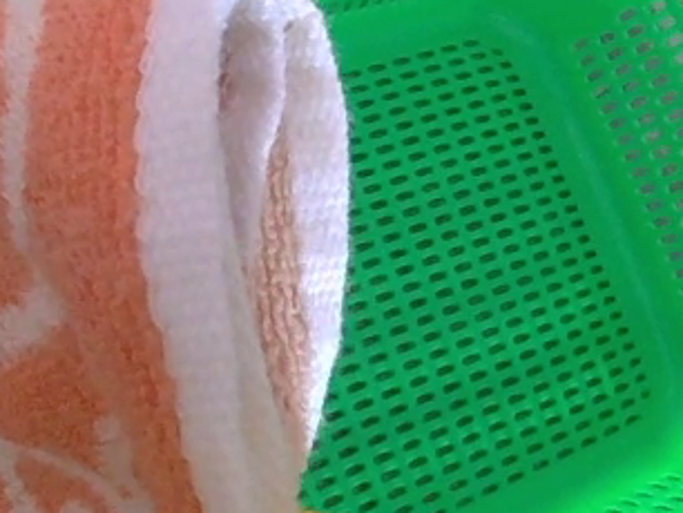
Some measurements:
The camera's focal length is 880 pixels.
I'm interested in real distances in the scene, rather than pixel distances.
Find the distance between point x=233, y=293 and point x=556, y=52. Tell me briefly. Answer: The distance of point x=233, y=293 from point x=556, y=52 is about 33.1 cm.
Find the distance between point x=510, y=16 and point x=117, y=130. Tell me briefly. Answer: The distance of point x=510, y=16 from point x=117, y=130 is about 32.7 cm.
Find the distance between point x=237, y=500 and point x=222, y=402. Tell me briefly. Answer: The distance of point x=237, y=500 from point x=222, y=402 is about 0.8 cm.
